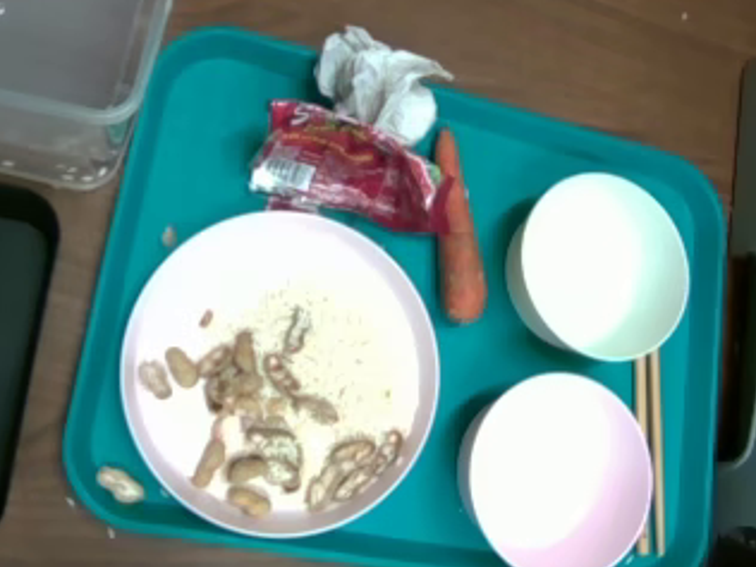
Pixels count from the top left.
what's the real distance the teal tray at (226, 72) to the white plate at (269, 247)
The vector from the teal tray at (226, 72) to the white plate at (269, 247) has a length of 0.118m.
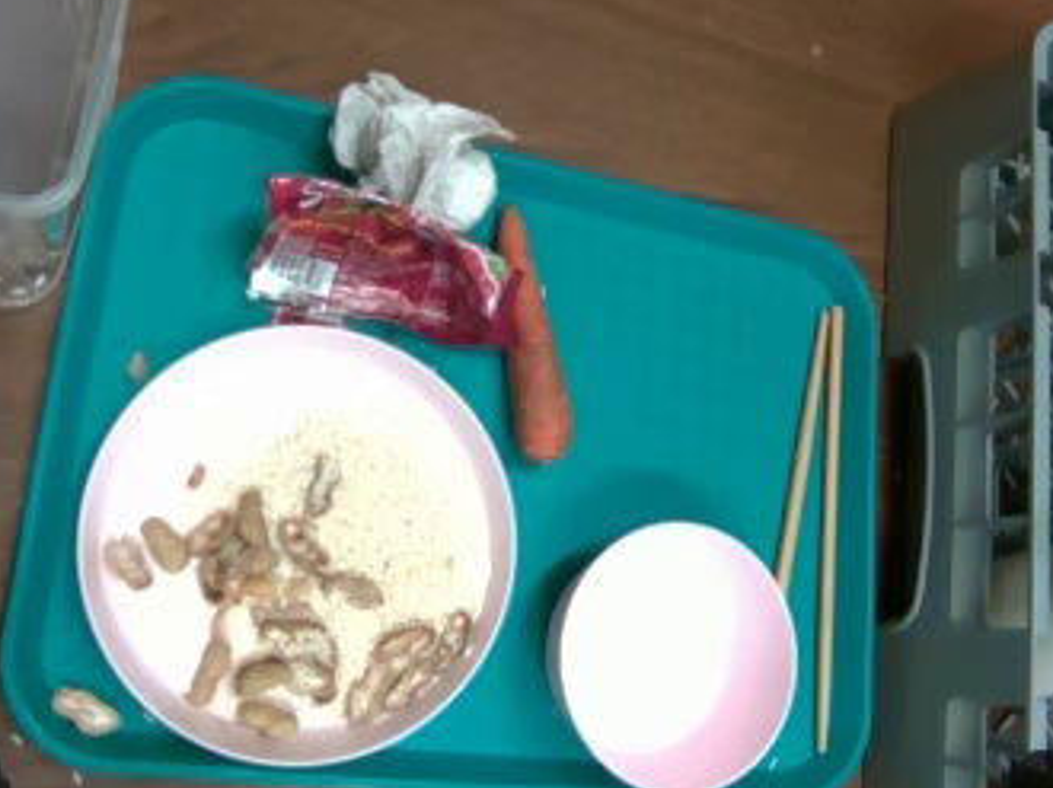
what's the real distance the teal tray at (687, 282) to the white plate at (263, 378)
The vector from the teal tray at (687, 282) to the white plate at (263, 378) has a length of 0.235m.
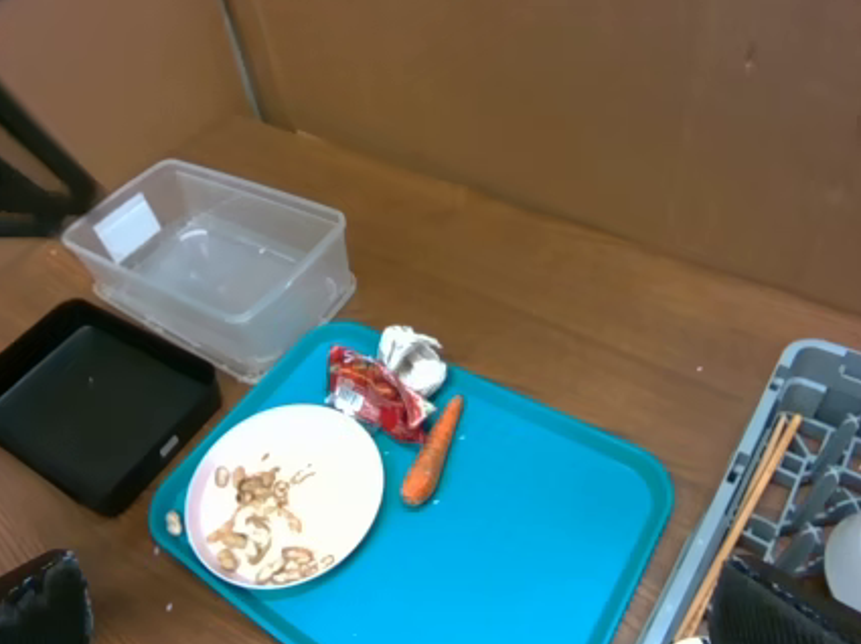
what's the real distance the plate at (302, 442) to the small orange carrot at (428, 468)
The vector from the plate at (302, 442) to the small orange carrot at (428, 468) has a length of 0.135m.
